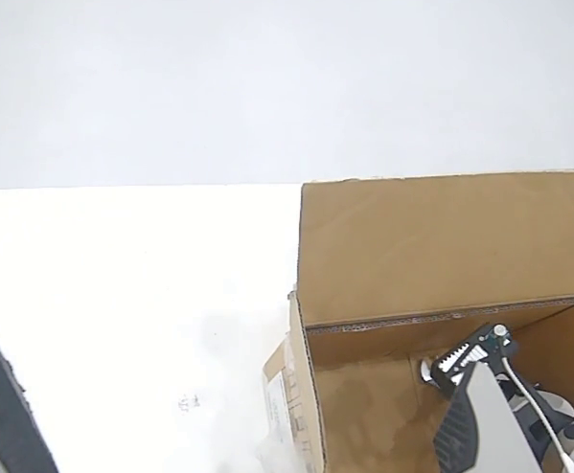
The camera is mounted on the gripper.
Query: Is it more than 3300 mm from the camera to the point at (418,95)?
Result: No.
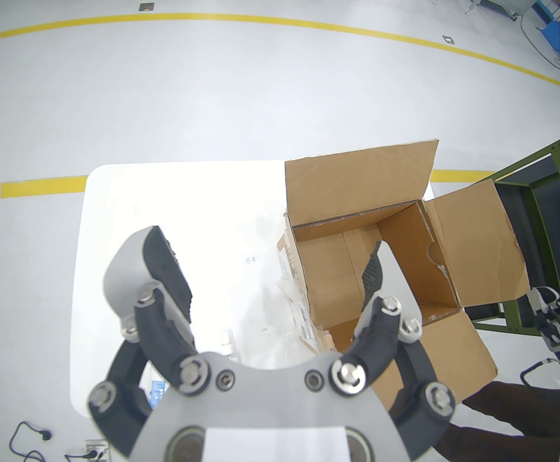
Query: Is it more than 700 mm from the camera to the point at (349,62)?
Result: Yes.
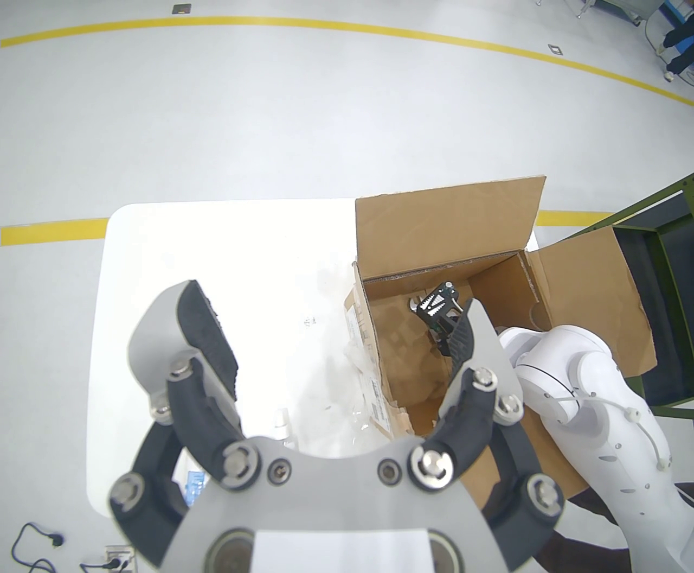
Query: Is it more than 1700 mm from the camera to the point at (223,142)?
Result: No.
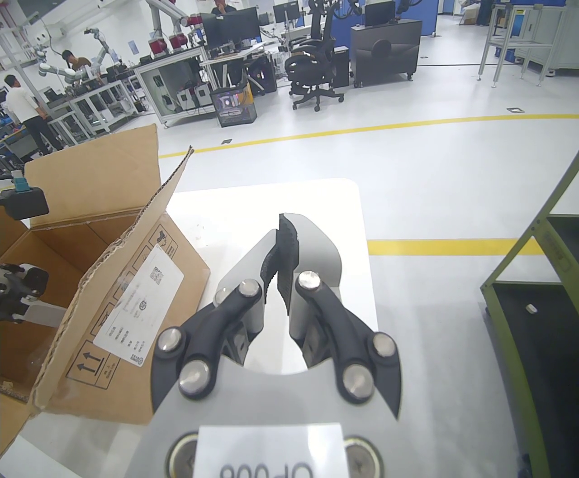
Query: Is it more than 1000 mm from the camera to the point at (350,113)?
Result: Yes.
